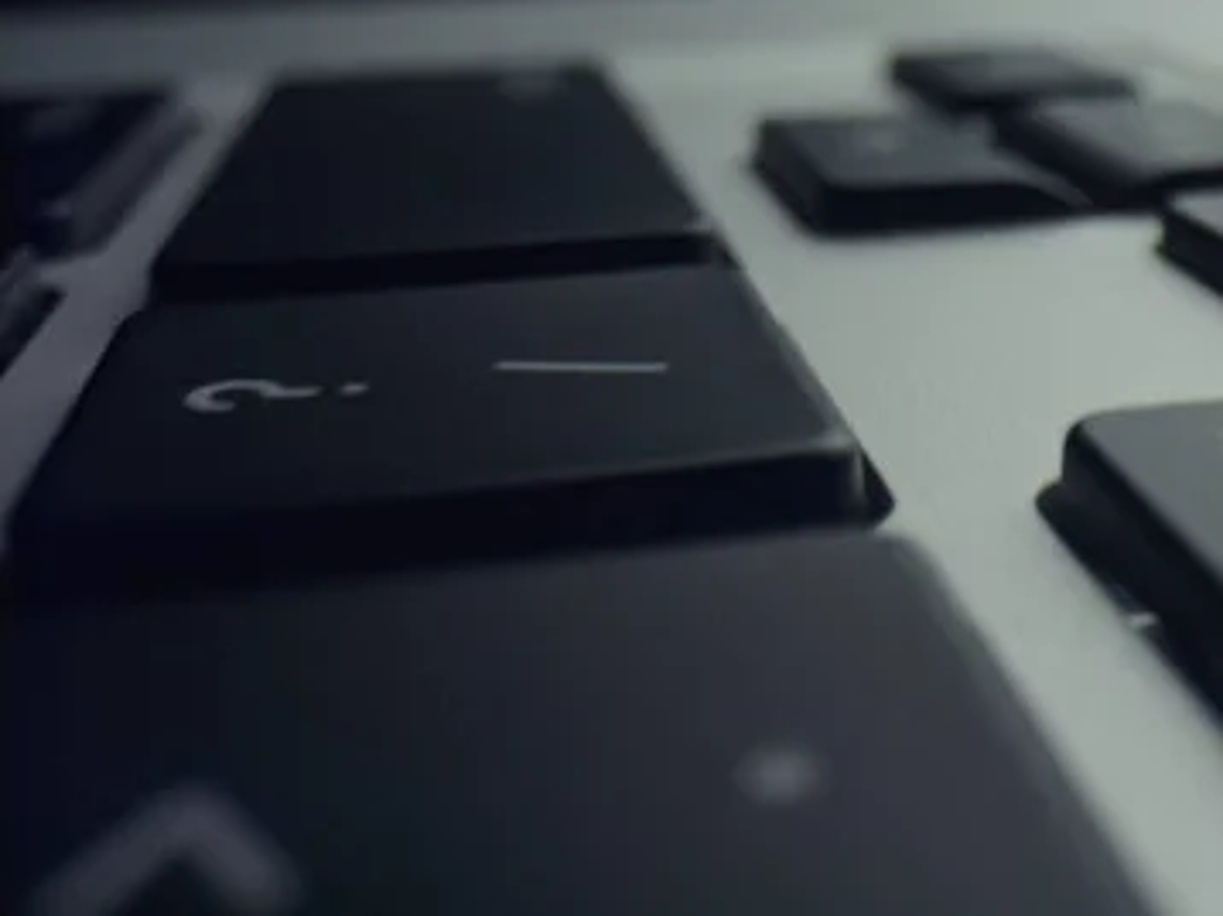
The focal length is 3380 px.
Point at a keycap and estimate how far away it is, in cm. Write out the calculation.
Position in the image: (435, 186)
Endpoints: (189, 213), (667, 172)
Apparent size = √((667 - 189)² + (213 - 172)²) = 480 px
Real size ≈ 1.4 cm
Distance = focal length · real size / apparent size = 3380 · 1.4 / 480 = 9.9 cm
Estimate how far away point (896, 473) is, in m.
0.08
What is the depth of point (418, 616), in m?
0.07
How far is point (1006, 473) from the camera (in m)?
0.08
